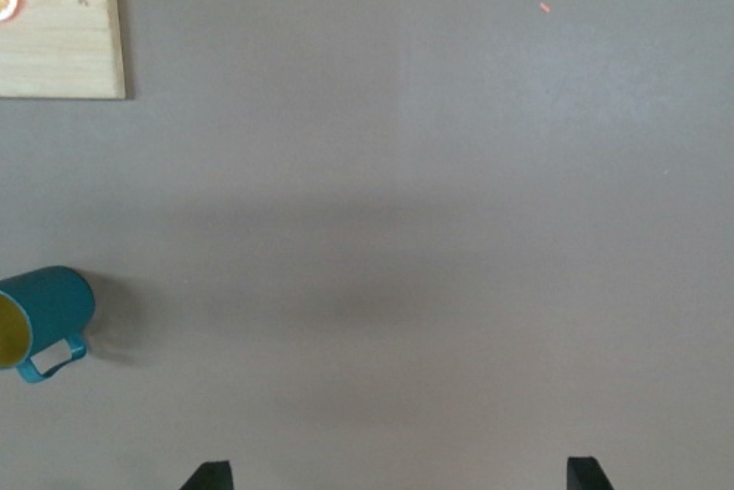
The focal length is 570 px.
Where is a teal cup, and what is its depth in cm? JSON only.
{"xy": [3, 339], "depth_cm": 56.7}
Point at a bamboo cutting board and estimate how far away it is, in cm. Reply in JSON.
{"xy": [46, 43], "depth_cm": 54.3}
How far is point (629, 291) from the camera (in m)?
0.583
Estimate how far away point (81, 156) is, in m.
0.584
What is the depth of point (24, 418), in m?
0.657
